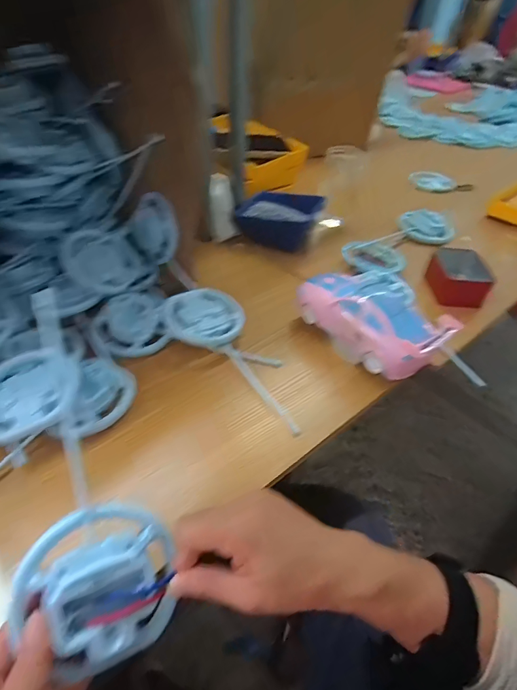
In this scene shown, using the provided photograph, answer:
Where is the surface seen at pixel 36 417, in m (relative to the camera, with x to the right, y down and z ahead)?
(-0.220, 0.072, 0.392)

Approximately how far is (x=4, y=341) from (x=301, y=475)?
2.761 ft

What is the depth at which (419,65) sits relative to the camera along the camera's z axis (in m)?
2.057

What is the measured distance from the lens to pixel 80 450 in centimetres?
40.5

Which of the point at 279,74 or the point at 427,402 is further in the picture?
the point at 427,402

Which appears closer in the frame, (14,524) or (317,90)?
(14,524)

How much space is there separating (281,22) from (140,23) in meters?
0.481

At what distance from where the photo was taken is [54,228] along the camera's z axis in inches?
22.52

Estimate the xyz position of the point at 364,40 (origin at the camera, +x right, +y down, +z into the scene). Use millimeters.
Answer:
(221, -631, 817)

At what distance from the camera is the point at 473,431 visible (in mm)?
1287

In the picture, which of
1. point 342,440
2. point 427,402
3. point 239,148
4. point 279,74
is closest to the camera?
point 239,148

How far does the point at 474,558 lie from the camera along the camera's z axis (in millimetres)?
1049

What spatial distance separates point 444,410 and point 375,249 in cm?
89.2

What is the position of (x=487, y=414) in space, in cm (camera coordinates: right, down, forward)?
(75.0, 22.6, 129.1)

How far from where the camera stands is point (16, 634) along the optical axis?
0.773ft

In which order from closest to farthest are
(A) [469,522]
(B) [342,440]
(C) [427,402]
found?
(A) [469,522], (B) [342,440], (C) [427,402]

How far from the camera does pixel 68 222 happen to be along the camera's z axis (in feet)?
1.954

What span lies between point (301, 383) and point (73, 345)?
0.966 ft

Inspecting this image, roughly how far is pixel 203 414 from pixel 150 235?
0.288 meters

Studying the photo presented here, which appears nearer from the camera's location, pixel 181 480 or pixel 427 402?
pixel 181 480

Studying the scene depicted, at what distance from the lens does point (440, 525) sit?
1.101 meters

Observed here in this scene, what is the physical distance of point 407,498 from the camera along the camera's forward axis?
115.7 centimetres

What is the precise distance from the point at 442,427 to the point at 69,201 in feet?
4.299
